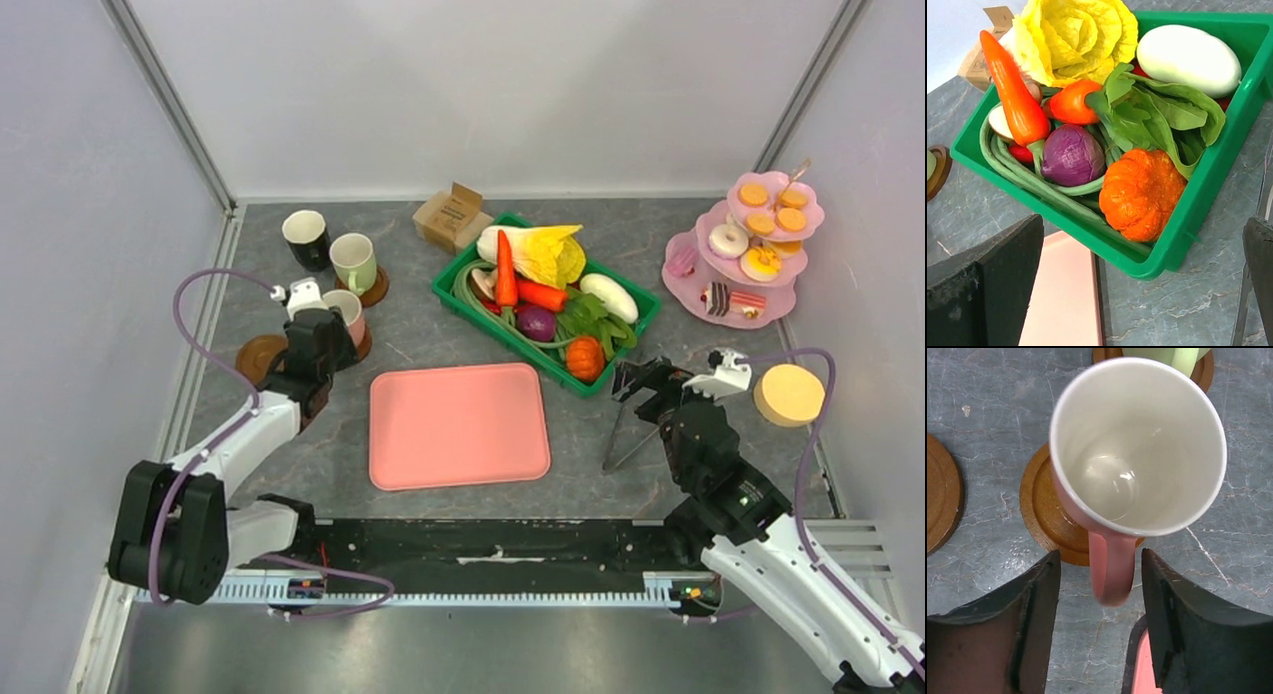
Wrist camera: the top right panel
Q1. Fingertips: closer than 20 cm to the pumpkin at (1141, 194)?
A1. Yes

